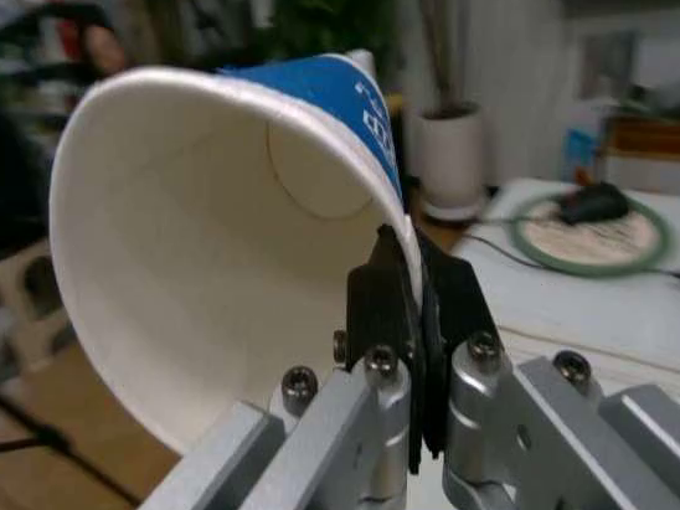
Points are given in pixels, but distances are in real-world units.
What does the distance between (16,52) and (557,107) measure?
11.520 feet

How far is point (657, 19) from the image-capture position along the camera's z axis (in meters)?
1.788

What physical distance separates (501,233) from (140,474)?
1.447 metres

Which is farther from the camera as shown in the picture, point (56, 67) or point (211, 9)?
point (211, 9)

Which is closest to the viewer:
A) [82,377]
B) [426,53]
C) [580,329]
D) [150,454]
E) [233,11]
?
[580,329]

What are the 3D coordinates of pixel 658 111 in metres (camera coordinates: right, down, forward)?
(1.417, -0.480, 1.692)

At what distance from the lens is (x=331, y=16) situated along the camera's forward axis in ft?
7.702

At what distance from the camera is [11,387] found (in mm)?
2097

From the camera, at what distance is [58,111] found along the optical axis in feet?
9.437

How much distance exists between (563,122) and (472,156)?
1.735 ft

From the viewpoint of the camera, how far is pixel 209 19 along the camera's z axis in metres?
3.385

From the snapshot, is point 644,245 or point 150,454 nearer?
point 644,245

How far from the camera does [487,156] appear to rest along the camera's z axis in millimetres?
2532

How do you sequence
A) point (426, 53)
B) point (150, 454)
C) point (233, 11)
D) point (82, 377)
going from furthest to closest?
point (233, 11) → point (426, 53) → point (82, 377) → point (150, 454)

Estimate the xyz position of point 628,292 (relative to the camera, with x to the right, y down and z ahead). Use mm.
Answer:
(358, 35, 476)

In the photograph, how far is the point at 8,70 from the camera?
2.804 metres

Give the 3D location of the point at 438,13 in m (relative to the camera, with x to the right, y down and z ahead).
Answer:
(0.568, -1.042, 2.257)

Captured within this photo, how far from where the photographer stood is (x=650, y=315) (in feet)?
1.439

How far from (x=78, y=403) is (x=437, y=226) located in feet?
6.501

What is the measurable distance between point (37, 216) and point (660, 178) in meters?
3.110

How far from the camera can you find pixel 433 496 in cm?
34.4

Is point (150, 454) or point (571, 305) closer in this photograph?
point (571, 305)

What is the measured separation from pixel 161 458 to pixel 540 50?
2355 millimetres
